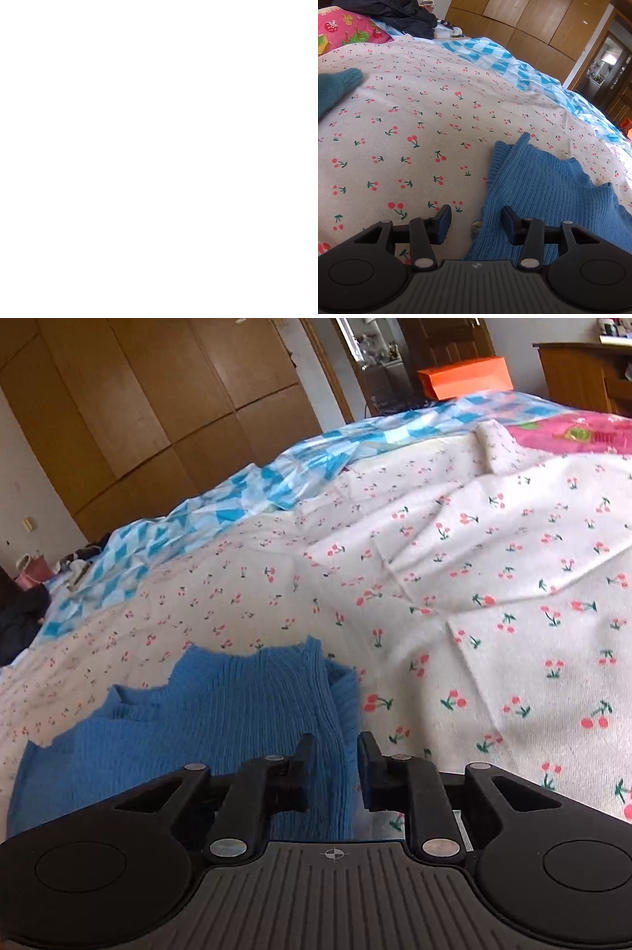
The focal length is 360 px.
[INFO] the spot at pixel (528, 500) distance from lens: 10.8 inches
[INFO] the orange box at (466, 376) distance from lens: 30.5 inches
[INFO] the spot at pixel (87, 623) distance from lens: 22.7 inches
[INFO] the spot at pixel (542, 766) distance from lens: 4.9 inches
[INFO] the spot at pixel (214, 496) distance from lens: 36.7 inches
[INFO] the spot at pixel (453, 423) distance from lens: 24.0 inches
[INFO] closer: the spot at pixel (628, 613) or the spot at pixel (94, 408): the spot at pixel (628, 613)
